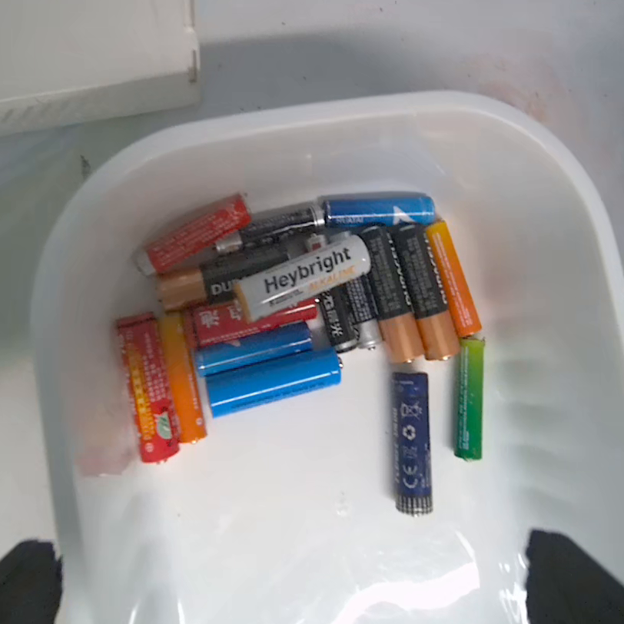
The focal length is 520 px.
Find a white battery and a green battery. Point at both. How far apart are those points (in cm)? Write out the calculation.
White battery: pixel (302, 273), depth ≈ 17.8 cm
Green battery: pixel (468, 396), depth ≈ 19.7 cm
Difference in the image plane ≈ 7.8 cm
Depth difference = 19.7 − 17.8 = 1.9 cm
Total distance = √(difference in the image plane² + depth difference²) = √(7.8² + 1.9²) = 8.0 cm
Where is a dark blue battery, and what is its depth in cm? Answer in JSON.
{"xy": [410, 440], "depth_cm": 19.1}
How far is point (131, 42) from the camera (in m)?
0.15
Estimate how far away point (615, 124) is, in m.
0.23
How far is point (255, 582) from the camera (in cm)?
18.5
